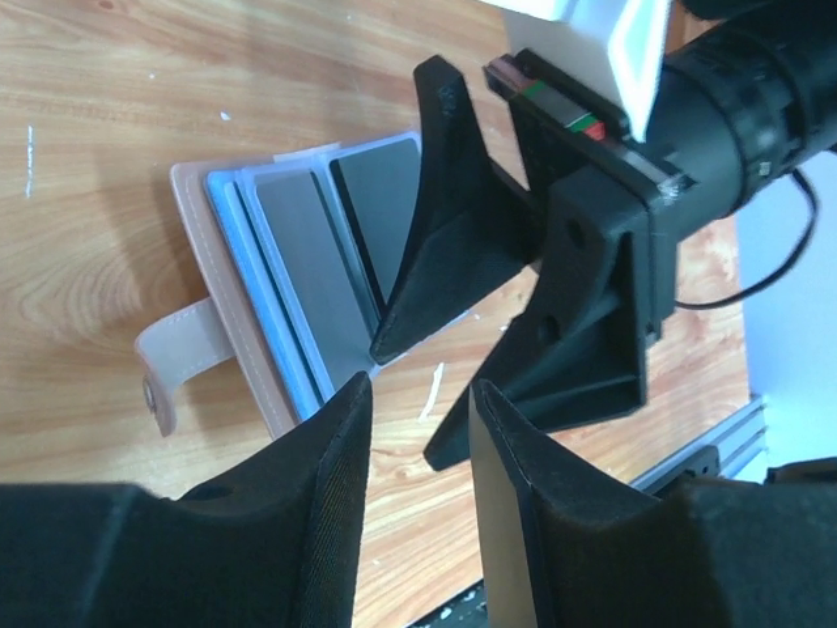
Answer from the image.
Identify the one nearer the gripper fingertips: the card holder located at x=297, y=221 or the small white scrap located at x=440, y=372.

The card holder

